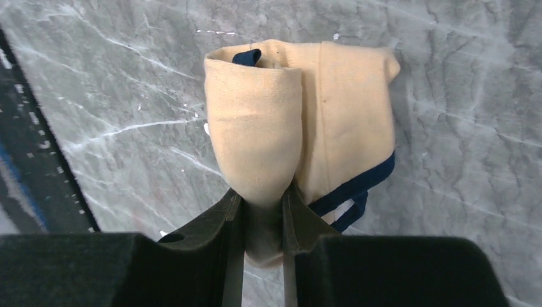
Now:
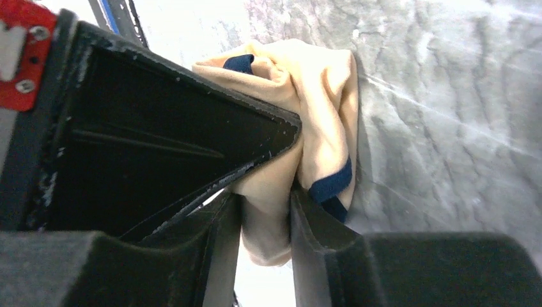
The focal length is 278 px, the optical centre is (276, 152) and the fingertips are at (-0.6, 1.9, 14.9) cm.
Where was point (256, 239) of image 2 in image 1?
[252, 243]
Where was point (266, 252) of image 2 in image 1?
[258, 255]
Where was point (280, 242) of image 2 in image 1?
[273, 246]
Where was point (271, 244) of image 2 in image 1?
[264, 248]
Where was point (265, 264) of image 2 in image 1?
[258, 266]
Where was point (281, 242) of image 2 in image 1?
[274, 246]
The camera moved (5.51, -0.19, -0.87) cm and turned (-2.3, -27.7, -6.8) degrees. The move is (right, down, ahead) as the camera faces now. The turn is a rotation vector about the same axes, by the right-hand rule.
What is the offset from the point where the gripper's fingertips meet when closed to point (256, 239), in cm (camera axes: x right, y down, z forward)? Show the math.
In image 1: (252, 243)
Lens distortion: small
With the camera's turn undone = (252, 243) rotated by (2.3, 27.7, 6.8) degrees = (381, 241)
Parallax in x = 381 − 256 = 125 px
Pixels from centre = 381 − 276 = 105 px
Depth = (focal length × move right − pixels from centre × move ahead) ÷ parallax = (278 × 5.51 − 105 × (-0.87)) ÷ 125 = (1531.78 − (-91.35)) ÷ 125 = 1623.13 ÷ 125 = 13.0 cm
Right of the camera = (x − centre x) × depth ÷ focal length = (256 − 276) × 13.0 ÷ 278 = -0.9 cm
Down from the camera = (y − centre y) × depth ÷ focal length = (239 − 152) × 13.0 ÷ 278 = 4.1 cm
Offset = (right, down, depth) − fingertips = (-0.9, 4.1, 13.0) − (-0.6, 1.9, 14.9) = (-0.3, 2.2, -1.9) cm
Would the fingertips close on that exact spot? maybe
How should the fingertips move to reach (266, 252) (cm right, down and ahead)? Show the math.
In image 1: (258, 255)
Lens distortion: small
With the camera's turn undone = (258, 255) rotated by (2.3, 27.7, 6.8) degrees = (386, 255)
Parallax in x = 386 − 266 = 120 px
Pixels from centre = 386 − 276 = 110 px
Depth = (focal length × move right − pixels from centre × move ahead) ÷ parallax = (278 × 5.51 − 110 × (-0.87)) ÷ 120 = (1531.78 − (-95.7)) ÷ 120 = 1627.48 ÷ 120 = 13.6 cm
Right of the camera = (x − centre x) × depth ÷ focal length = (266 − 276) × 13.6 ÷ 278 = -0.5 cm
Down from the camera = (y − centre y) × depth ÷ focal length = (252 − 152) × 13.6 ÷ 278 = 4.9 cm
Offset = (right, down, depth) − fingertips = (-0.5, 4.9, 13.6) − (-0.6, 1.9, 14.9) = (0.1, 3.0, -1.3) cm
Would the fingertips close on that exact spot? maybe
